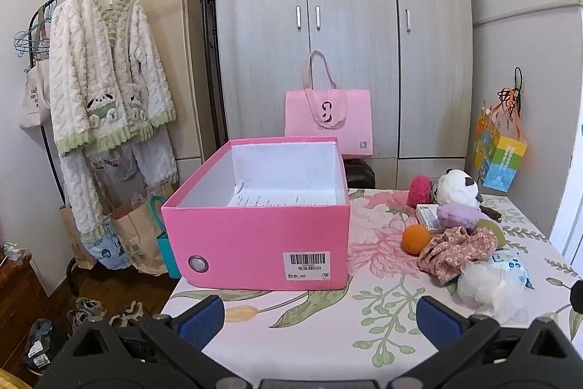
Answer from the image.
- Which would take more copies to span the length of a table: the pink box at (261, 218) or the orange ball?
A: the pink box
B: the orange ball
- B
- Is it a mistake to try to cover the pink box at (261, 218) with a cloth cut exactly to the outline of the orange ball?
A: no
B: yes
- B
